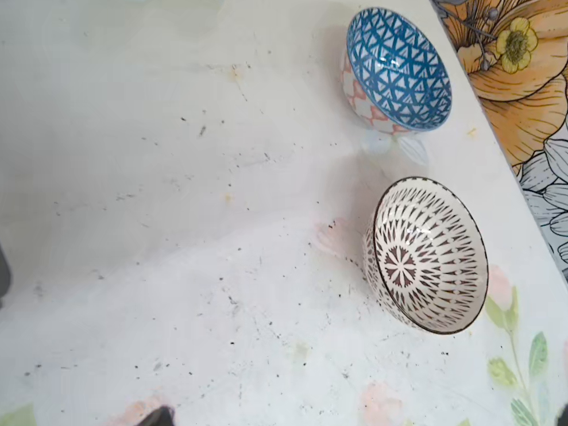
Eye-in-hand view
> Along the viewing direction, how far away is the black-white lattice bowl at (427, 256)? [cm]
32.6cm
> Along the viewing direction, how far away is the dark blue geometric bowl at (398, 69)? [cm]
38.3cm
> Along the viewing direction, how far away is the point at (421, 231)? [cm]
32.9cm
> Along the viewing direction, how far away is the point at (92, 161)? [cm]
27.2cm
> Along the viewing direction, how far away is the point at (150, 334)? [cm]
25.2cm
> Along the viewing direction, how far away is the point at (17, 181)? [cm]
25.5cm
